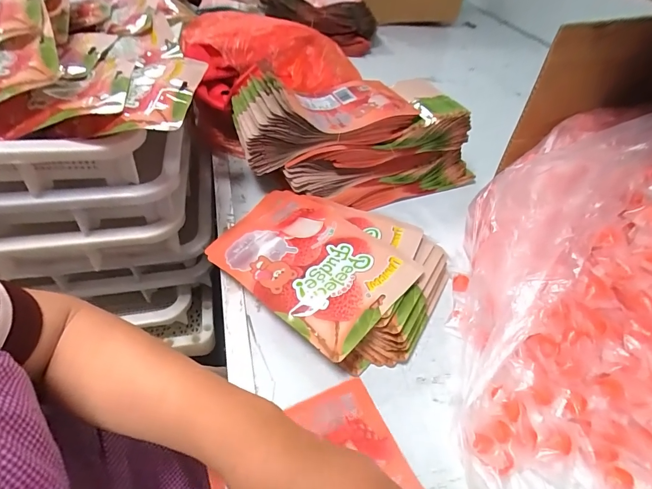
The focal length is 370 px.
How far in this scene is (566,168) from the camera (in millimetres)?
381

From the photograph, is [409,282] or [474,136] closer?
[409,282]

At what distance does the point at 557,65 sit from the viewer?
1.333 ft

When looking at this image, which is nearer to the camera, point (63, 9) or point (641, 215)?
point (641, 215)

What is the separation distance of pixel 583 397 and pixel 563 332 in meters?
0.059

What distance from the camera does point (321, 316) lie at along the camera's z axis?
0.377 meters

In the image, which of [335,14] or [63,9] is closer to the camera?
[63,9]

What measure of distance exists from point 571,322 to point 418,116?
13.30 inches

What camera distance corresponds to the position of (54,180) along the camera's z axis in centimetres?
40.8

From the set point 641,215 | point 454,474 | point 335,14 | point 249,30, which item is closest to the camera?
point 454,474

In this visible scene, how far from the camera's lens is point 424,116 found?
53.9cm

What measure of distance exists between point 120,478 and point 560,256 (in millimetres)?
445

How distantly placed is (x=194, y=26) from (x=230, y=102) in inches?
6.01

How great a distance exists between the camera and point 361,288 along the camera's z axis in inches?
15.65

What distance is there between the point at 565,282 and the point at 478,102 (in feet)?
2.342

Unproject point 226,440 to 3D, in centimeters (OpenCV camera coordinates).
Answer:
(-5.9, 11.7, 21.8)

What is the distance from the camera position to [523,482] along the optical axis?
0.318m

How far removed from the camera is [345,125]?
1.777ft

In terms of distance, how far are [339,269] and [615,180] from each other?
0.294 m

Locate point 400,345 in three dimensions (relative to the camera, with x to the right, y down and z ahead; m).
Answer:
(0.077, 0.105, 0.381)

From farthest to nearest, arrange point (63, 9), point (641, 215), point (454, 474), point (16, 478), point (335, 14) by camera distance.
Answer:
1. point (335, 14)
2. point (63, 9)
3. point (641, 215)
4. point (454, 474)
5. point (16, 478)

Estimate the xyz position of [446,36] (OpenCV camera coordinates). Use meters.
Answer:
(0.322, -0.555, 0.976)

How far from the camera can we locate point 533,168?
0.380 m
